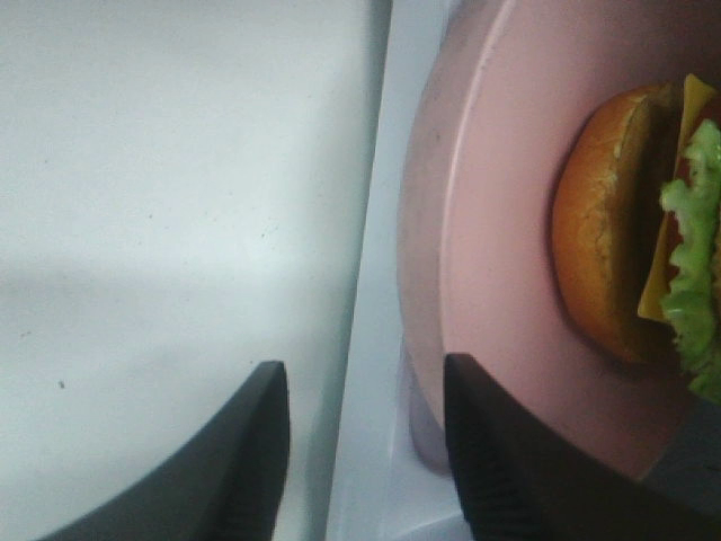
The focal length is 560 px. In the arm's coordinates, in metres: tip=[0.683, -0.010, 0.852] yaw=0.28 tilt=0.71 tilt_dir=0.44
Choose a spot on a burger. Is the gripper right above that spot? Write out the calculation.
Burger: at (614, 224)
Going straight down, the gripper lands at: (198, 301)
Offset right in the image ≈ 0.126 m
Offset up in the image ≈ 0.019 m
Image right, in the arm's axes = (cos(yaw), sin(yaw)) = (cos(0.28), sin(0.28)) = (0.961, 0.276)
Image up, in the arm's axes = (-sin(yaw), cos(yaw)) = (-0.276, 0.961)
Move = offset right × image right + offset up × image up = 0.126 × (0.961, 0.276) + 0.019 × (-0.276, 0.961) = (0.116, 0.053) m
New position = tip + move = (0.683, -0.010) + (0.116, 0.053) = (0.799, 0.043) m
Length of the move = √(0.116² + 0.053²) = 0.128 m
Lined up (within 0.02 m)? 0.128 ≥ 0.02, so no
